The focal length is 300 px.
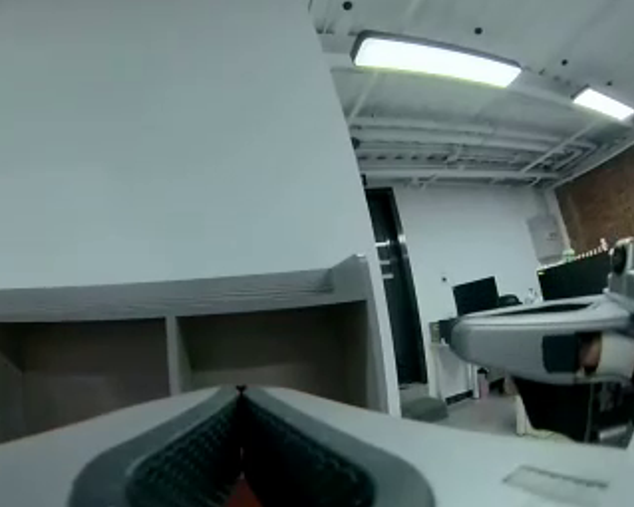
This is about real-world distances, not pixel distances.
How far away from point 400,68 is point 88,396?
72.94 inches

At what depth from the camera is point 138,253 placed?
0.43 meters

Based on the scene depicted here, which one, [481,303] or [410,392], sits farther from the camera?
[410,392]

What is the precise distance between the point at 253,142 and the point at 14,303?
1.669 ft

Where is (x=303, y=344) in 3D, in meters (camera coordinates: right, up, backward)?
(-0.019, -0.145, -0.468)

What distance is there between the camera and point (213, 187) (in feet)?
1.61

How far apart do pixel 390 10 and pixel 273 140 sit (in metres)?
1.72

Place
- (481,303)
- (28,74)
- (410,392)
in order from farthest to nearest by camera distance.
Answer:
(410,392) → (481,303) → (28,74)

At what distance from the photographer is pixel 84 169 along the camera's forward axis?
1.403 ft

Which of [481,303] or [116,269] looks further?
[481,303]

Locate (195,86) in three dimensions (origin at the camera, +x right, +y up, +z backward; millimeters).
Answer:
(-237, 351, -531)

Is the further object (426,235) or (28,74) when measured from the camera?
(426,235)

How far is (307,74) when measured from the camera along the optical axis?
61.2 cm

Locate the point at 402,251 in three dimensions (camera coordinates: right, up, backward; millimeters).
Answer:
(1011, 20, -3611)

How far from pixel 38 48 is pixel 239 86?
569mm

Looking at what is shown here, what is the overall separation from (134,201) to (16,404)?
402 mm

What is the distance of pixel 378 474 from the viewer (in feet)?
0.17

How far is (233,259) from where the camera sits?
0.47 meters

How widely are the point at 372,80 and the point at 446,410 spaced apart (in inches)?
123.16

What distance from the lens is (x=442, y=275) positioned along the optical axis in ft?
12.11

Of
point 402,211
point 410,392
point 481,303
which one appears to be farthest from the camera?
point 402,211

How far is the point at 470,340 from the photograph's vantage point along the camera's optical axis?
171 millimetres

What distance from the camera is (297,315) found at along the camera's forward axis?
47.7 cm
